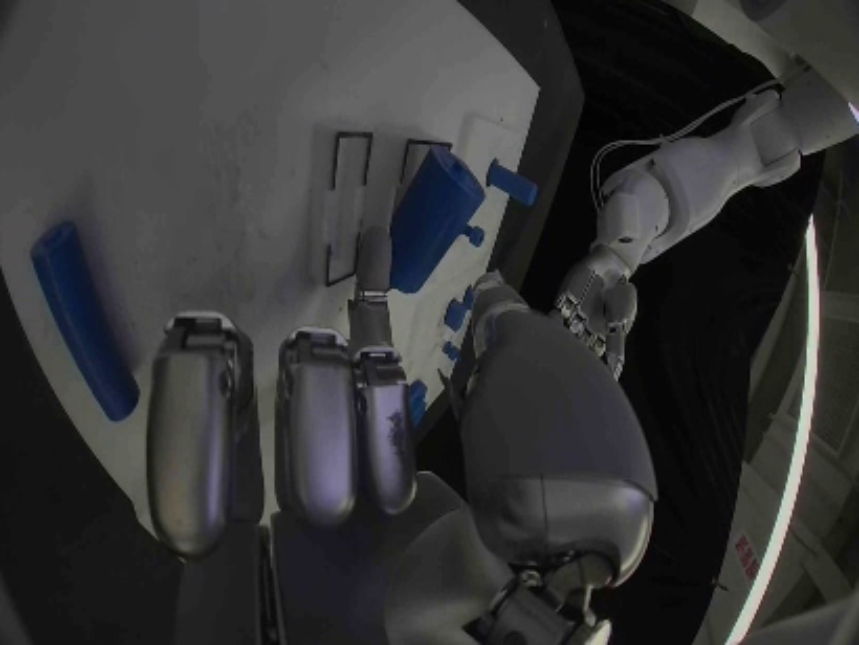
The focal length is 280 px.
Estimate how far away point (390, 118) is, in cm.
12.5
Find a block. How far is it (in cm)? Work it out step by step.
Pixel: (432, 216)
Opposite edges: (398, 205), (455, 239)
Span in the image = sqrt((455 - 398)**2 + (239 - 205)**2) = 66 px
Real span ~ 3.3 cm
Depth = focal length * real span / span in the image = 280 * 3.3 / 66 = 14.0 cm
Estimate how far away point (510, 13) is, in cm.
16.6
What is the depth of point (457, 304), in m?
0.285
